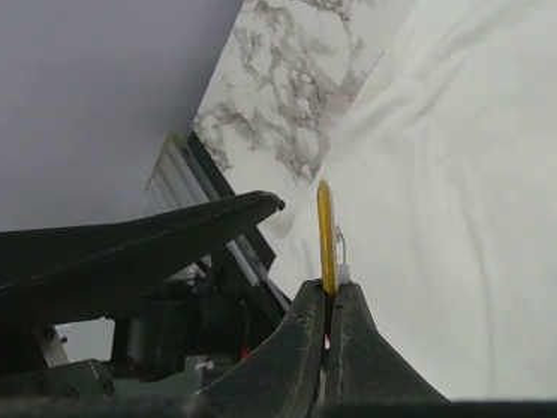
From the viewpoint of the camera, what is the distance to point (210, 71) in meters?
0.76

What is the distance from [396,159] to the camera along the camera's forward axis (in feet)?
1.52

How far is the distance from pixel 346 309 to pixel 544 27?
32.8 cm

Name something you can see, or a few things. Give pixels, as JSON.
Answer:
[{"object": "brooch", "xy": [324, 229]}]

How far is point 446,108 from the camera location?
16.85 inches

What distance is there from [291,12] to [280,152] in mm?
143

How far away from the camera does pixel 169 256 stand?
17.1cm

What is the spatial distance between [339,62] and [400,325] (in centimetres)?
24.5

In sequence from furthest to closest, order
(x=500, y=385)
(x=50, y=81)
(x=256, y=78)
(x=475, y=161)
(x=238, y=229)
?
(x=50, y=81), (x=256, y=78), (x=475, y=161), (x=500, y=385), (x=238, y=229)

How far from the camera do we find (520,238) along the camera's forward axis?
0.37 metres

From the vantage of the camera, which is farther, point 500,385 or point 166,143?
point 166,143

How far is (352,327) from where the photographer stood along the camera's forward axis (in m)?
0.11

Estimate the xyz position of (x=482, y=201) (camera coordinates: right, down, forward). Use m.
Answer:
(0.142, -0.005, 0.395)

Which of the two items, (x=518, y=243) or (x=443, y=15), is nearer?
(x=518, y=243)

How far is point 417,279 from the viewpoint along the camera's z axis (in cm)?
43.4

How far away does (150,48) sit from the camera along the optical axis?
0.71 meters

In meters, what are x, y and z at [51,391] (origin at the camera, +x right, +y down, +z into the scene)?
(-0.065, 0.053, 0.179)

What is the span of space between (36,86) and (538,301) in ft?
1.88
